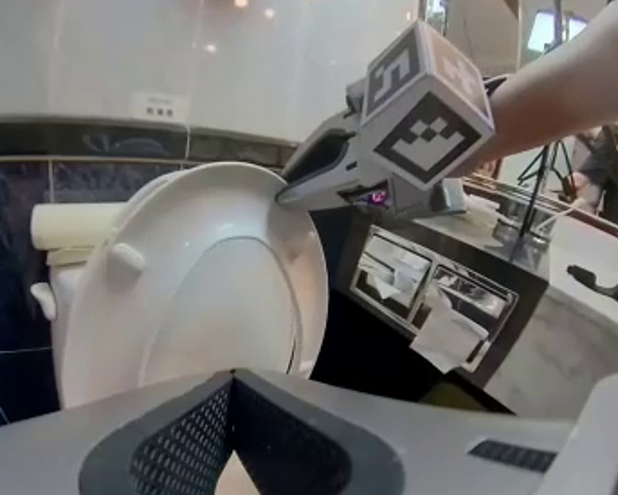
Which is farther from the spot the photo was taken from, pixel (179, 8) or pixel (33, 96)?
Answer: pixel (179, 8)
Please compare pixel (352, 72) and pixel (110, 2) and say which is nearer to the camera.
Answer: pixel (110, 2)
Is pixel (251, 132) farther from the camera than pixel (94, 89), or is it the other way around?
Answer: pixel (251, 132)
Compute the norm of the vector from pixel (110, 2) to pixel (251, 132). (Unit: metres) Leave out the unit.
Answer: 0.348
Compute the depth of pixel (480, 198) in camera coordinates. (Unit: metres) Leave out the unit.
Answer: 0.788
